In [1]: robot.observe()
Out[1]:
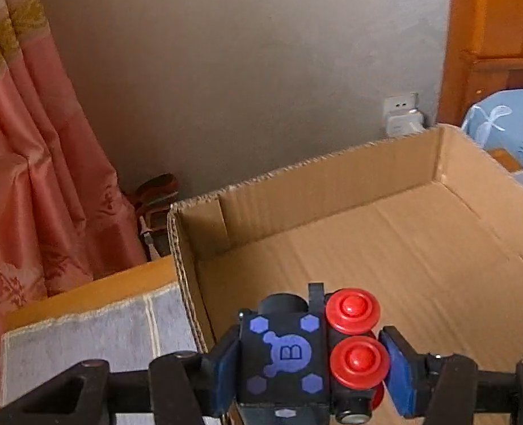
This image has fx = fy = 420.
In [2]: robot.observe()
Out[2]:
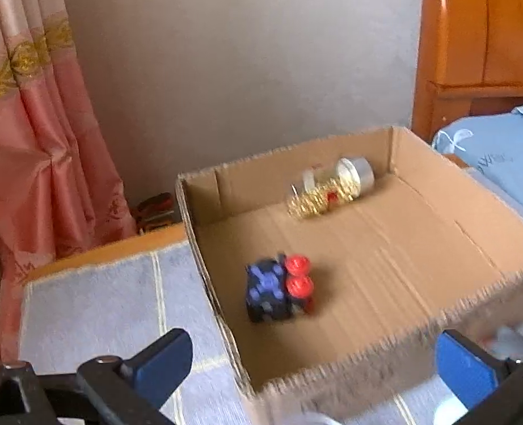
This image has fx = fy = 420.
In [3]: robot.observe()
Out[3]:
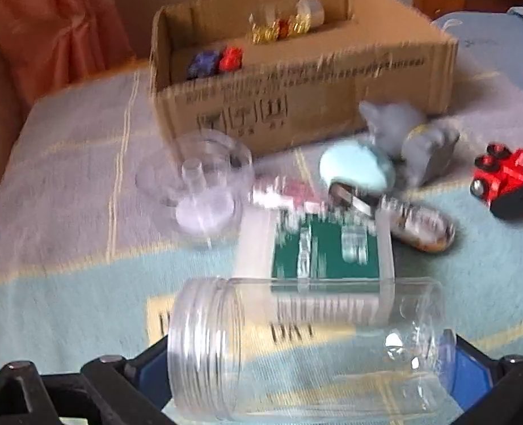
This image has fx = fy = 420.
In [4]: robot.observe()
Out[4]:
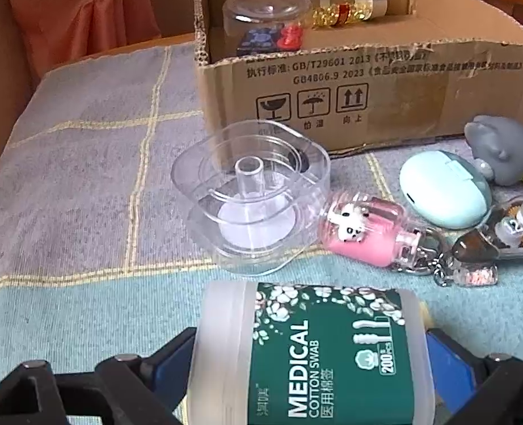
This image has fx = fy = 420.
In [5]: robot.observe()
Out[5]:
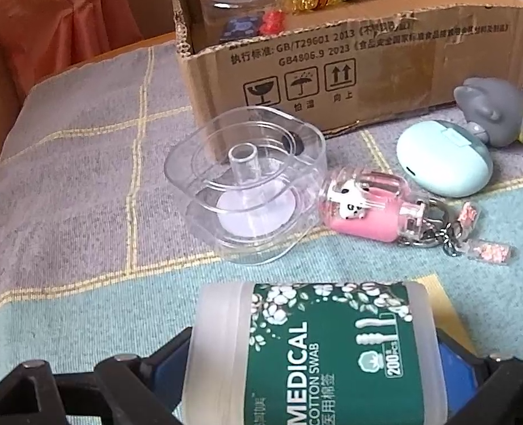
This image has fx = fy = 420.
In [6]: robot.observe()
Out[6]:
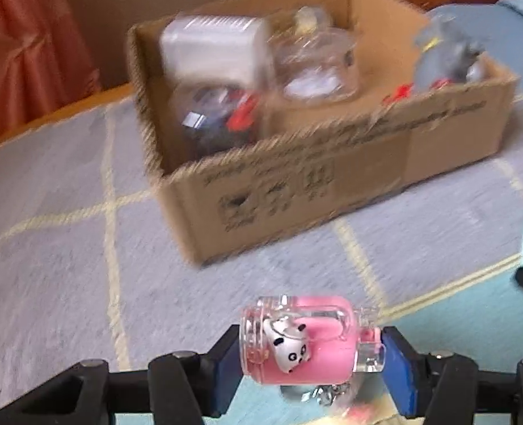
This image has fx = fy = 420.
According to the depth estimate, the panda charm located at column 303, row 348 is 5.3 in from the camera.
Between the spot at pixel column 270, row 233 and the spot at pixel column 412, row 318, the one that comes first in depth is the spot at pixel column 412, row 318.
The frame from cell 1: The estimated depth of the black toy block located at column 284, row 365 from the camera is 4.9 in.
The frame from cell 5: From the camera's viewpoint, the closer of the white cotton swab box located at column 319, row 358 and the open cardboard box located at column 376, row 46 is the white cotton swab box.
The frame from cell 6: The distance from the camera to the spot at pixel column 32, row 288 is 10.4 in.
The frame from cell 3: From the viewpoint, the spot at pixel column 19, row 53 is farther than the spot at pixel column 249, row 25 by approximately 6.6 in.
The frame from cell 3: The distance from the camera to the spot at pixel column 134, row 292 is 10.5 in.
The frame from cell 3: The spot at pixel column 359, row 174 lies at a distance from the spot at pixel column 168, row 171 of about 6.2 in.
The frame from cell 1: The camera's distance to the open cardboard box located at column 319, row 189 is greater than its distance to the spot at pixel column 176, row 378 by 9.9 in.
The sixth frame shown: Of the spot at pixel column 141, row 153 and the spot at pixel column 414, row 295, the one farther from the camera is the spot at pixel column 141, row 153.
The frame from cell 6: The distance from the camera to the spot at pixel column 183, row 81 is 14.3 in.
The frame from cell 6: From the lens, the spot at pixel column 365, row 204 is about 11.1 in away.
